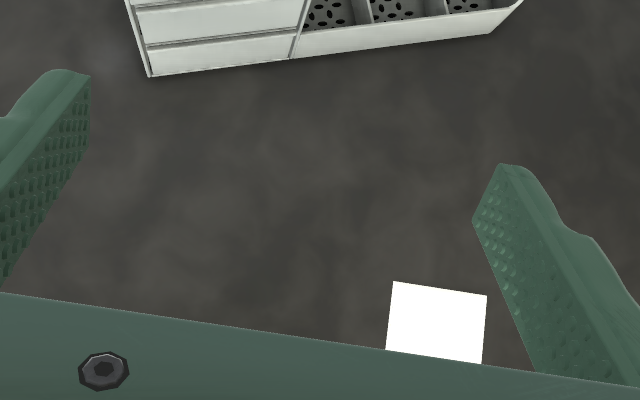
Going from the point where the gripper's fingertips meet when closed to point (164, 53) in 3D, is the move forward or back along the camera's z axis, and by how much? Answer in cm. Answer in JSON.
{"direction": "forward", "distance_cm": 22.3}

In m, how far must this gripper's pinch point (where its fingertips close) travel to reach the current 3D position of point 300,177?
0.263

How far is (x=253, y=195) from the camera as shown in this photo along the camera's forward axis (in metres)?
0.407

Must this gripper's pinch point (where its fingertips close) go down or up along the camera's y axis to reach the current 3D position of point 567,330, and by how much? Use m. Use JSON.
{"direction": "down", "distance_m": 0.037}

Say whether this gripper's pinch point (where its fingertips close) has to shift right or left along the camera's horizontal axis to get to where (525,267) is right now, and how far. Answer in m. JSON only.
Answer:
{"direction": "right", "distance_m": 0.052}

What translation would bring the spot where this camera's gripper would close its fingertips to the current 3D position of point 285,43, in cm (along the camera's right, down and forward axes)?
(-1.8, -9.6, 24.7)

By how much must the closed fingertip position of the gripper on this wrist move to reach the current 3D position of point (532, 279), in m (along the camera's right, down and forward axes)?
(0.052, 0.029, -0.025)

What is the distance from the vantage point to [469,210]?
0.434m

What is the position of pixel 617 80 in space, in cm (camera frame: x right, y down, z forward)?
(24.4, -9.8, 47.6)

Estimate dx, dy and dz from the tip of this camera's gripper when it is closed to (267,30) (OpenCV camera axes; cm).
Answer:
(-2.8, -9.7, 22.2)

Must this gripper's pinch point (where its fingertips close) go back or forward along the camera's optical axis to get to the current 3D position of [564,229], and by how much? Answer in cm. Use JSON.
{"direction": "back", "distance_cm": 2.1}

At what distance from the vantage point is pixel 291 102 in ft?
1.390

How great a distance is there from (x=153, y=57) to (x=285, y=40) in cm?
8.8

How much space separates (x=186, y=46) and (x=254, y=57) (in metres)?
0.061

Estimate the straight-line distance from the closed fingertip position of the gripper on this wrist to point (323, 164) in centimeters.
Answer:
26.8

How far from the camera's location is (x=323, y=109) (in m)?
0.427

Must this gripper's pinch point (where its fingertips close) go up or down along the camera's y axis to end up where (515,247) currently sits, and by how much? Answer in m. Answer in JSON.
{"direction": "down", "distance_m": 0.023}

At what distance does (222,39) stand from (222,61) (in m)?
0.040

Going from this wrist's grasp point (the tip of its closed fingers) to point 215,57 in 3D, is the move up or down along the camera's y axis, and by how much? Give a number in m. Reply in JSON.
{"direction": "up", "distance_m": 0.086}

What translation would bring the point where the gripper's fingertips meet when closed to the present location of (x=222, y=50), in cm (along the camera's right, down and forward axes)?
(-6.0, -8.8, 23.7)
